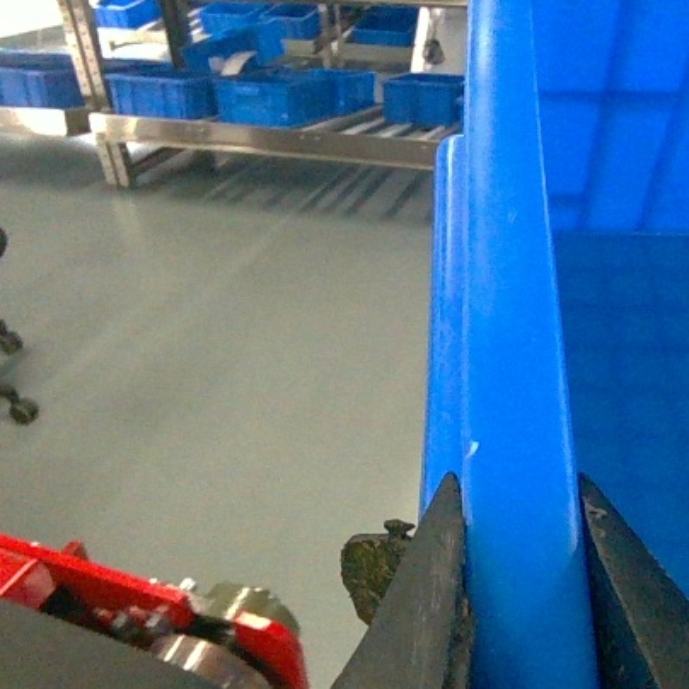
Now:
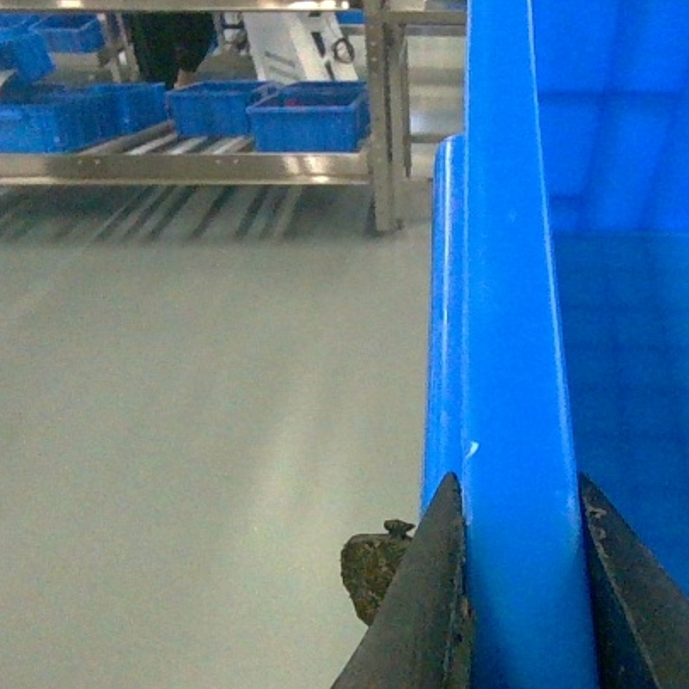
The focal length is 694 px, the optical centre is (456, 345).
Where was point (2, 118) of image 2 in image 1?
[243, 93]
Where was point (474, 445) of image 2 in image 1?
moved
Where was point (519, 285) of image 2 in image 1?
moved
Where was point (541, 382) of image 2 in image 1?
moved
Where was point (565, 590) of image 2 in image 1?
on the gripper
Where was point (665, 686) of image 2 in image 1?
on the gripper
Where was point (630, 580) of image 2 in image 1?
on the gripper
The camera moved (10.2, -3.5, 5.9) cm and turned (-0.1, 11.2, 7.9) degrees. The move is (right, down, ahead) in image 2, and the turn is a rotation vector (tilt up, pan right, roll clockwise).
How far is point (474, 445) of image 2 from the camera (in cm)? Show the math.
Match in image 1: it moved, so can't triangulate
Depth ≈ 9.6 cm
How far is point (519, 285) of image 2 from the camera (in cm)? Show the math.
Match in image 1: it moved, so can't triangulate
Depth ≈ 11.3 cm
